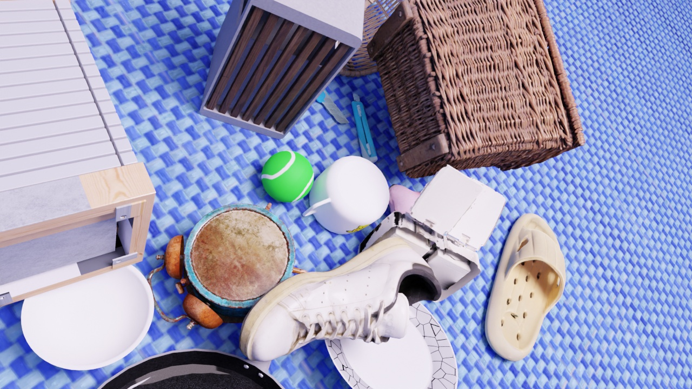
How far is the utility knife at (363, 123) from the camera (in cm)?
74.1
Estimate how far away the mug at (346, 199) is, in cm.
64.9
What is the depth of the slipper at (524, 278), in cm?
75.9
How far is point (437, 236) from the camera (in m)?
0.61
